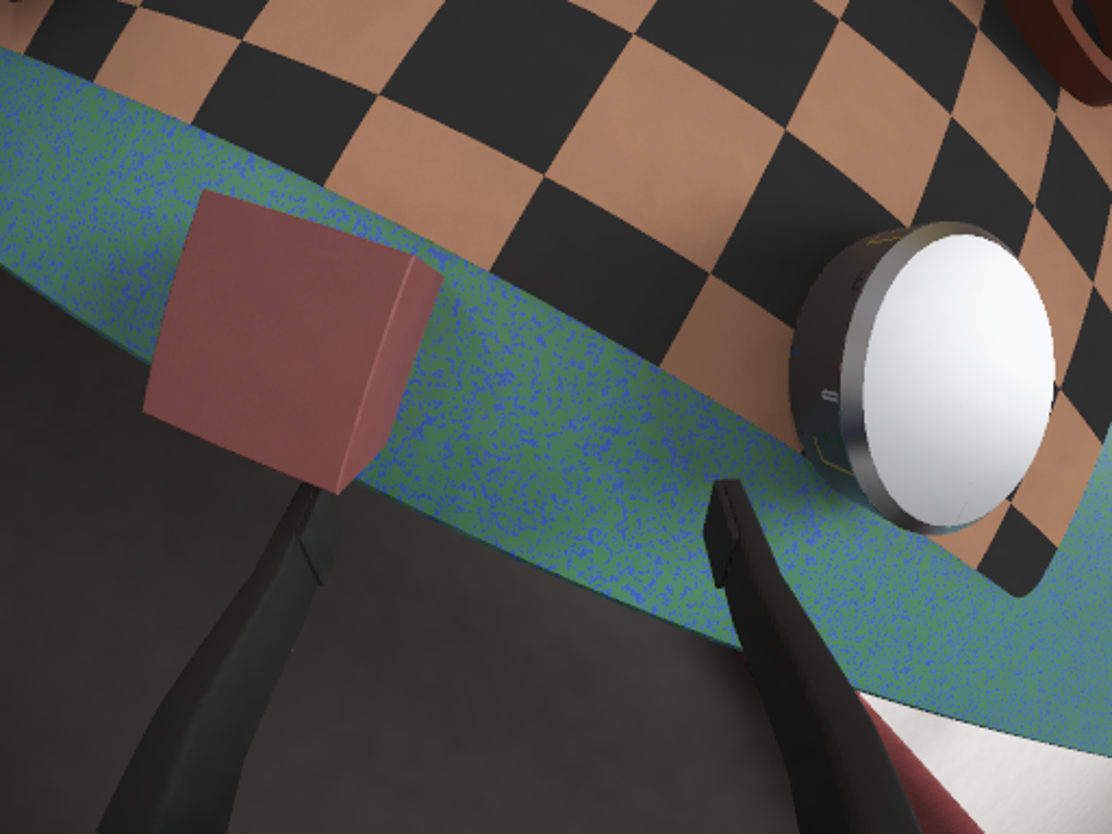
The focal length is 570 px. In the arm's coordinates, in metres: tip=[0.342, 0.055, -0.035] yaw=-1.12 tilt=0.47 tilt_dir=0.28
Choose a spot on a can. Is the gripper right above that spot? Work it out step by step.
Can: pixel (921, 374)
Spot straight below the gripper: (515, 483)
Offset right in the picture ≈ 0.097 m
Offset up in the picture ≈ 0.032 m
Picture right, in the arm's axes = (cos(yaw), sin(yaw)) = (cos(-1.12), sin(-1.12)) = (0.436, -0.900)
Picture up, in the arm's axes = (-sin(yaw), cos(yaw)) = (0.900, 0.436)
Move = offset right · picture right + offset up · picture up = 0.097 · (0.436, -0.900) + 0.032 · (0.900, 0.436) = (0.071, -0.073) m
New position = tip + move = (0.342, 0.055) + (0.071, -0.073) = (0.413, -0.018) m
Distance to move = √(0.071² + (-0.073)²) = 0.102 m
Lined up (within 0.02 m)? 0.102 ≥ 0.02, so no
